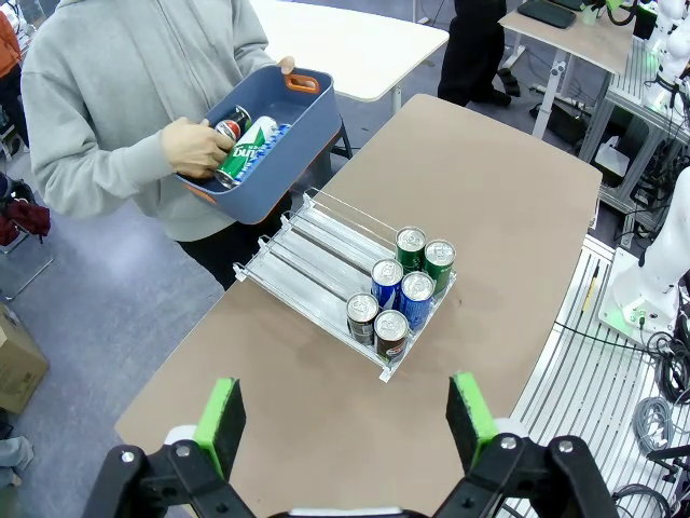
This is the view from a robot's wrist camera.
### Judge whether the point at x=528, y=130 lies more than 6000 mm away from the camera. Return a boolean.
false

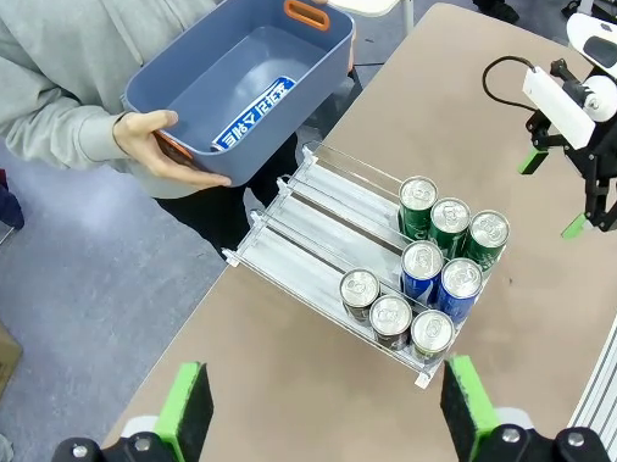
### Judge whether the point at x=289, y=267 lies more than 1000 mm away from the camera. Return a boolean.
false

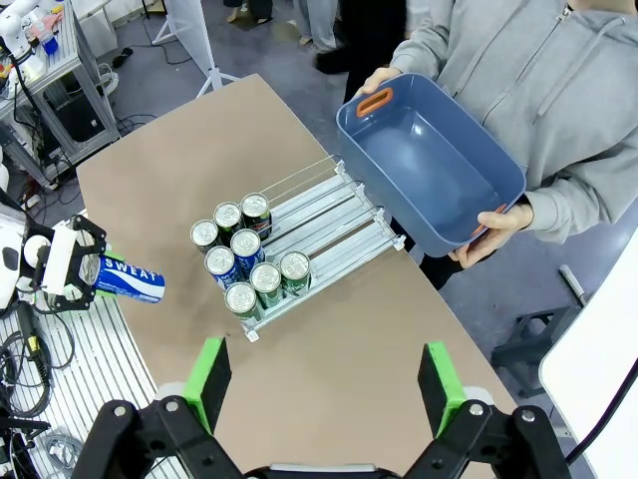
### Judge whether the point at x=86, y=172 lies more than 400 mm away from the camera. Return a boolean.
true

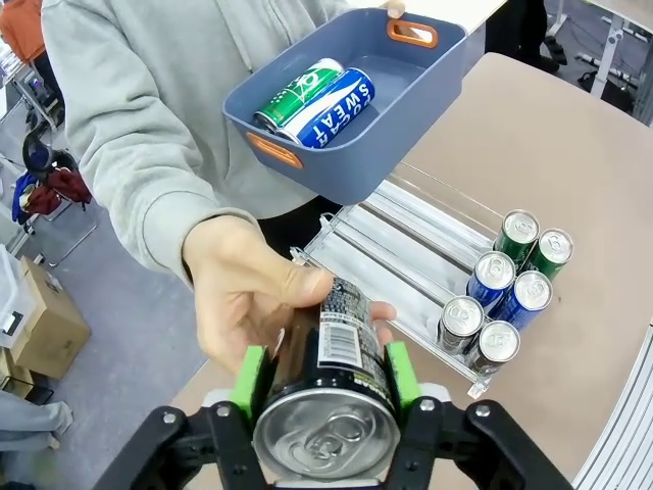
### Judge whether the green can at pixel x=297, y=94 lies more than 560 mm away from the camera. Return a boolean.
false

